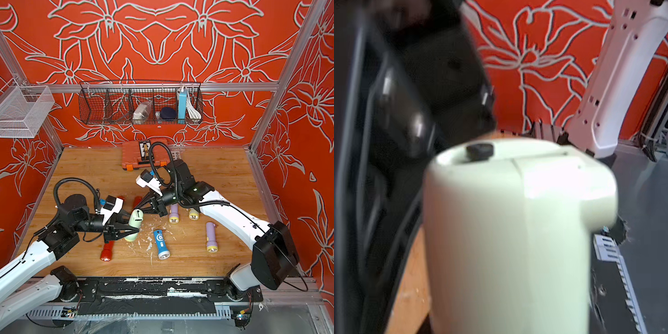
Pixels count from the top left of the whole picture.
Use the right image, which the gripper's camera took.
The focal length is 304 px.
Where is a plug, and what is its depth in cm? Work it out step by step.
Pixel: (546, 162)
Edge pixels: (429, 281), (589, 281)
Span in pixels = 589 − 429 = 160 px
Actual span ≈ 3.5 cm
Depth = focal length × actual span / span in pixels = 304 × 3.5 / 160 = 6.7 cm
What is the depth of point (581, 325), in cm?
6.8
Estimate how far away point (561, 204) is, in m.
0.062
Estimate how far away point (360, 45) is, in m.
0.084
